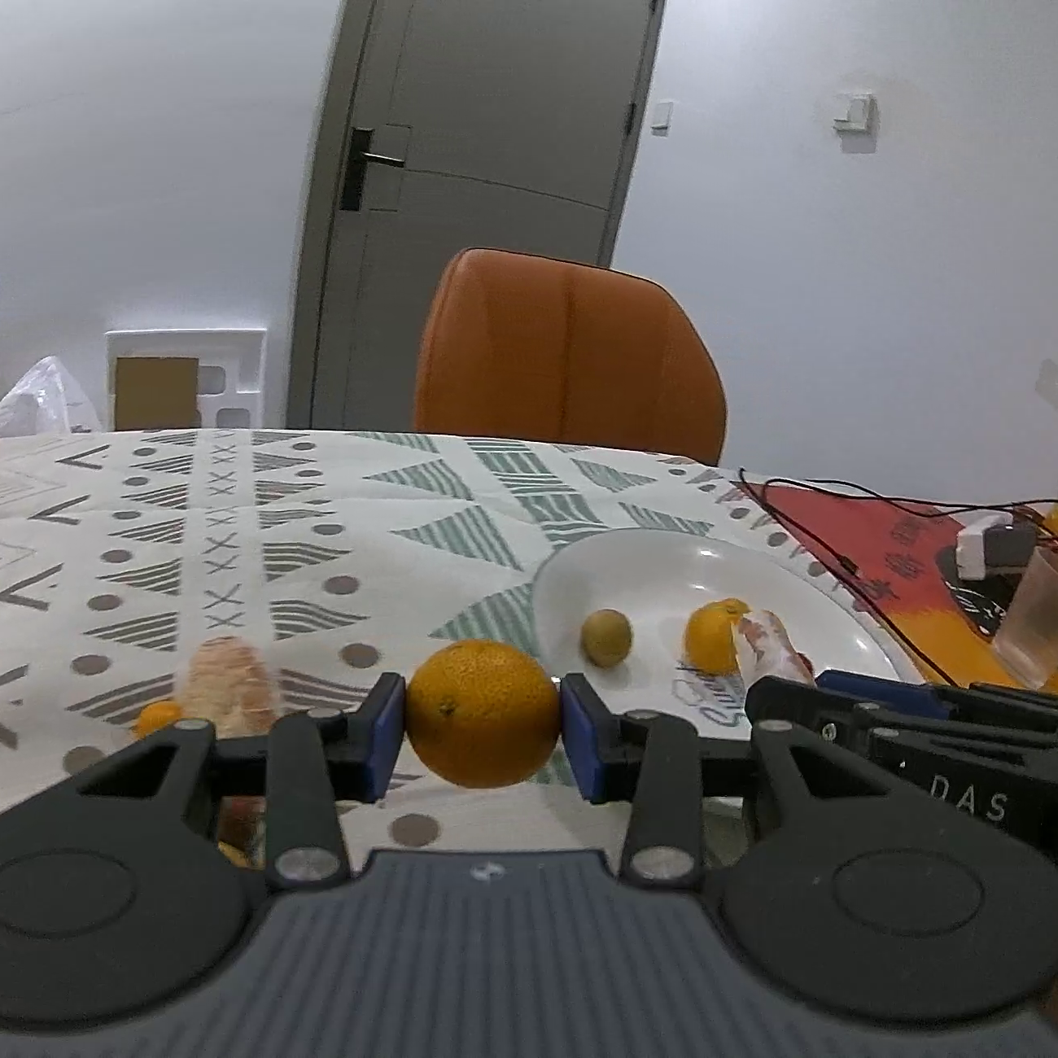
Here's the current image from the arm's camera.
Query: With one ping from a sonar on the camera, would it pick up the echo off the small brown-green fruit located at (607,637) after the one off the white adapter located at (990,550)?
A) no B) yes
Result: A) no
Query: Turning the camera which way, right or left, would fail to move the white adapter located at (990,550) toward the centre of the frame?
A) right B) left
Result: B) left
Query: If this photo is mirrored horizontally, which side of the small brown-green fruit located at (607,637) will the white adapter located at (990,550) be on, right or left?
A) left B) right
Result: A) left
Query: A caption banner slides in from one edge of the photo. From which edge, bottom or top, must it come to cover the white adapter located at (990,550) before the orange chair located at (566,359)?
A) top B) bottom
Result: B) bottom
